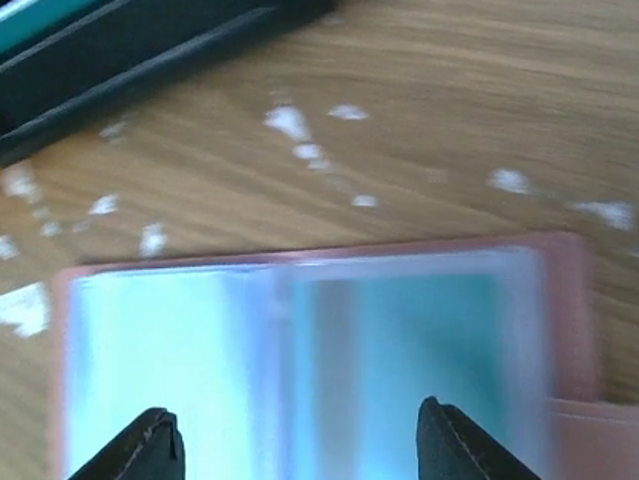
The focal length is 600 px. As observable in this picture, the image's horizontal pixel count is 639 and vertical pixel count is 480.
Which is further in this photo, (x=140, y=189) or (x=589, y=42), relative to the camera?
(x=140, y=189)

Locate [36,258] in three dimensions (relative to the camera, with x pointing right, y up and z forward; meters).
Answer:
(-0.101, -0.006, 0.208)

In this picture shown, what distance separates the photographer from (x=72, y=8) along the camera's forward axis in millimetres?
150

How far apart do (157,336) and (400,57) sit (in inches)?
4.17

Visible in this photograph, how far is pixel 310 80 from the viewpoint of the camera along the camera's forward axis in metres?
0.18

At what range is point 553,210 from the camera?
0.15 metres

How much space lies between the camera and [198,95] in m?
0.19

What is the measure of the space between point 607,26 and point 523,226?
0.177 feet

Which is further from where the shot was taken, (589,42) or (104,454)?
(589,42)

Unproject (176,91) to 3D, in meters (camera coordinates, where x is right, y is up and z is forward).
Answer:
(-0.047, 0.049, 0.195)

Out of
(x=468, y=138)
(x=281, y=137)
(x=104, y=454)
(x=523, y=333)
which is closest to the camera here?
(x=104, y=454)

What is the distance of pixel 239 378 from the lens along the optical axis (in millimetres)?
163

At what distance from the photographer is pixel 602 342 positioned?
142 mm

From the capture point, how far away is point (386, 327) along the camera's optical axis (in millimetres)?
146

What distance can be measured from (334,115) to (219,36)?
39 mm

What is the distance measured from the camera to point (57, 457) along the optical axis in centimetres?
19.4

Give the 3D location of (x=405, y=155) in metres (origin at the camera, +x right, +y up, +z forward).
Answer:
(0.023, 0.023, 0.165)

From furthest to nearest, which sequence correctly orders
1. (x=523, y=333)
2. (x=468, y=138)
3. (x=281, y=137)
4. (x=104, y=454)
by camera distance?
(x=281, y=137)
(x=468, y=138)
(x=523, y=333)
(x=104, y=454)

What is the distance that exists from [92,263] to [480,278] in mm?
128

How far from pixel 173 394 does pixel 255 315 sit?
0.111 ft

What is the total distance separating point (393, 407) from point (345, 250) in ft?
0.15

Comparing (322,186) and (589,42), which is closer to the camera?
(589,42)

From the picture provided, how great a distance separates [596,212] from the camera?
14.6 cm
